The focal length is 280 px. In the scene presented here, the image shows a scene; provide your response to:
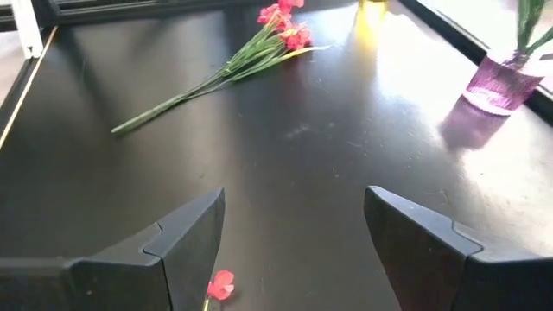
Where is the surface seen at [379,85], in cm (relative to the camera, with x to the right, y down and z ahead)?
(15.9, -10.4, 42.1)

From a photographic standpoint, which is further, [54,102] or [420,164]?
[54,102]

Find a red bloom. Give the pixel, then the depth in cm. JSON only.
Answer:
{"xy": [220, 285], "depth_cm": 24.2}

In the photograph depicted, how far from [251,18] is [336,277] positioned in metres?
0.500

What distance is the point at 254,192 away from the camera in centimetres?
30.4

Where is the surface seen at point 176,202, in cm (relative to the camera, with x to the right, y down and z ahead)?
(-10.4, 5.2, 29.8)

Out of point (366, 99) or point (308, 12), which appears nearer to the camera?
point (366, 99)

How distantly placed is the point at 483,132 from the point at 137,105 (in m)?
0.466

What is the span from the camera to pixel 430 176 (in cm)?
31.7

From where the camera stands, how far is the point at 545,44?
0.318m

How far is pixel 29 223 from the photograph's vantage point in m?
0.284

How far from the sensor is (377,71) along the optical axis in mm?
444

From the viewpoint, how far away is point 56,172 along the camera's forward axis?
32.3 cm

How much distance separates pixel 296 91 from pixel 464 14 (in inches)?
15.43

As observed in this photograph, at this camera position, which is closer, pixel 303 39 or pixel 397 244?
pixel 397 244

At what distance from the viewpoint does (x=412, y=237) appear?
78 mm

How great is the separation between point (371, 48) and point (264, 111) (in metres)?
0.241

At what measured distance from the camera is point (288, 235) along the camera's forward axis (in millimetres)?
274
